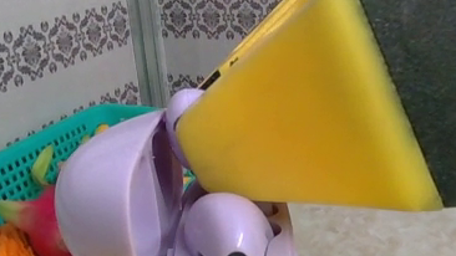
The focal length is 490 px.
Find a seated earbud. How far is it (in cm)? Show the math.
Position in the image: (228, 233)
Opposite edges: (185, 222), (266, 251)
Apparent span = √((266 - 185)² + (251 - 222)²) = 86 px
Real span ≈ 1.3 cm
Distance = focal length · real span / apparent span = 490 · 1.3 / 86 = 7.4 cm
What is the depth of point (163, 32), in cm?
81.2
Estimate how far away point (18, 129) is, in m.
0.622
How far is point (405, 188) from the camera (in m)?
0.067
